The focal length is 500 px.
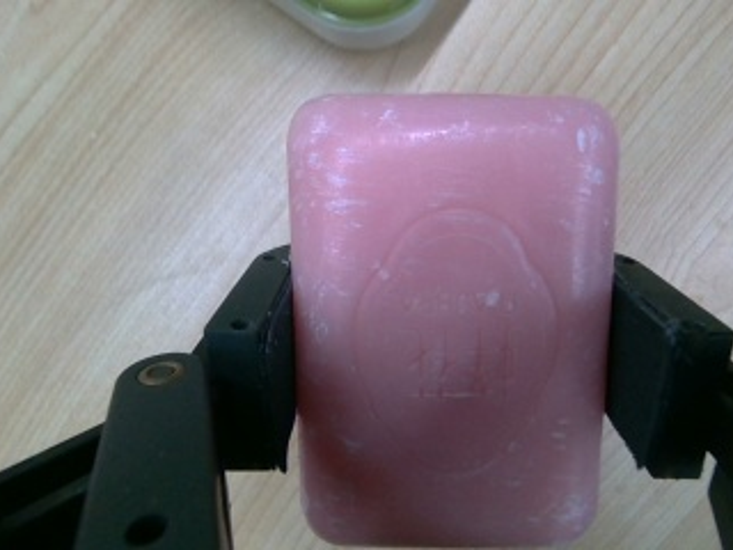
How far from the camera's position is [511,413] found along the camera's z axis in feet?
0.234

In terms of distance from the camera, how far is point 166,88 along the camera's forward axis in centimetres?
16.0

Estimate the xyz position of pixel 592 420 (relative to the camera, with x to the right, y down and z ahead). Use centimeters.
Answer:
(3.5, 2.3, 7.5)

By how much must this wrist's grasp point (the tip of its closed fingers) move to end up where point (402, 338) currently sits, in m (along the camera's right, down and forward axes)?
(-0.011, 0.007, -0.041)

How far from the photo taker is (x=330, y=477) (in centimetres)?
7.5

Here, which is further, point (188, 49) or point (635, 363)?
point (188, 49)

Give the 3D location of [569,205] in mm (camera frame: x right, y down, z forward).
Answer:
(28, -10, 67)

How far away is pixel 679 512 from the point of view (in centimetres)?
16.8

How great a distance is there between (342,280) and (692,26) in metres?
0.151

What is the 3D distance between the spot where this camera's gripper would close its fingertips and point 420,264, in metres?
0.044

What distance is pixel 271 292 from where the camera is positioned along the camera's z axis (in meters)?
0.077

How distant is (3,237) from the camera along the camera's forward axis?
17.4cm

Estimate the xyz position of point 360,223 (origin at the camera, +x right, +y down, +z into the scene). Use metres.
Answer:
(-0.001, -0.007, 0.068)

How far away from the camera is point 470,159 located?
2.61 inches

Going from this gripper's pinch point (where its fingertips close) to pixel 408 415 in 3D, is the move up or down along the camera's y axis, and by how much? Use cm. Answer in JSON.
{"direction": "down", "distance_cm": 1.8}

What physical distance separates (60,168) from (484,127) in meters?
0.156

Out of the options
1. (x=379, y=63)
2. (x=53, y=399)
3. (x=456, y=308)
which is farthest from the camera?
(x=53, y=399)

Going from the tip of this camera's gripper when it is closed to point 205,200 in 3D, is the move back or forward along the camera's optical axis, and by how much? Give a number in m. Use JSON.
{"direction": "forward", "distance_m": 0.055}

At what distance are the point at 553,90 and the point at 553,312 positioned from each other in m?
0.110

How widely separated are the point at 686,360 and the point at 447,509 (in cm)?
4.0

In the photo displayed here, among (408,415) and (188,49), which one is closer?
(408,415)

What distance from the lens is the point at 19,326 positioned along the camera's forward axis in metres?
0.178

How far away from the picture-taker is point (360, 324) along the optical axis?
0.070 metres

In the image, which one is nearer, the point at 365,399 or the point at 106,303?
the point at 365,399

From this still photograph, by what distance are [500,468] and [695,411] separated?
0.028 metres

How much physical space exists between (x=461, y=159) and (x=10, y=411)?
0.192 m

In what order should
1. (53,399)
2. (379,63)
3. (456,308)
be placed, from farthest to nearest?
(53,399) > (379,63) > (456,308)
